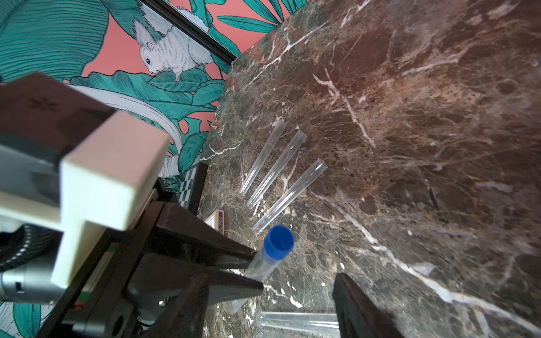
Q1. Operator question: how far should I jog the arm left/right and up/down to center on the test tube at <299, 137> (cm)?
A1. 4 to the right and 1 up

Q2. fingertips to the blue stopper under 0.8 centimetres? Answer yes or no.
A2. no

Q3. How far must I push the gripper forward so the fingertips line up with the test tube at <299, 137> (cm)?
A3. 20

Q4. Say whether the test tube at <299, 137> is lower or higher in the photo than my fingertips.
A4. higher

